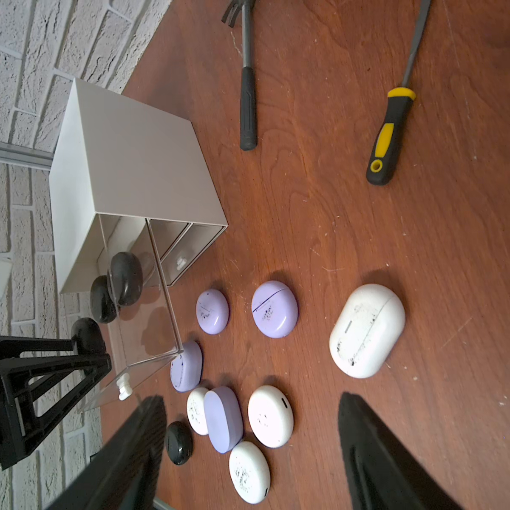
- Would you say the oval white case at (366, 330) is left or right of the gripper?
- That's right.
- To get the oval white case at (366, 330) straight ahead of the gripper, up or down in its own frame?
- You'd move down.
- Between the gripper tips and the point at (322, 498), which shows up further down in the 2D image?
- The point at (322, 498) is further down in the 2D image.
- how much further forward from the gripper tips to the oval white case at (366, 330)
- 8.8 cm from the fingertips.
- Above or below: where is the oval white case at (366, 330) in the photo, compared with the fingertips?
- The oval white case at (366, 330) appears above the fingertips in the photo.
